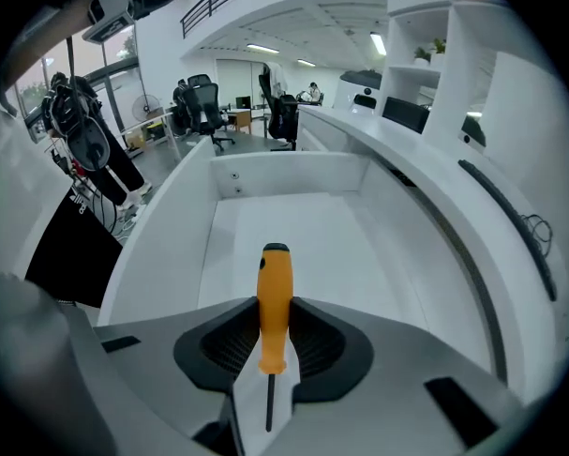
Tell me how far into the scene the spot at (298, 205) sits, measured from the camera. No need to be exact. approximately 246 mm
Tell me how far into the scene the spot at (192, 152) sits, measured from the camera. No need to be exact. approximately 150 mm
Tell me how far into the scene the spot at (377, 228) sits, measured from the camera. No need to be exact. approximately 224 mm
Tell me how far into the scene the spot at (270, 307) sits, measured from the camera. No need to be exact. approximately 96 mm
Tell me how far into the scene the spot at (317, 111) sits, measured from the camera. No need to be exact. approximately 325 mm
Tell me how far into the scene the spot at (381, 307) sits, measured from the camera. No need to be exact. approximately 143 mm
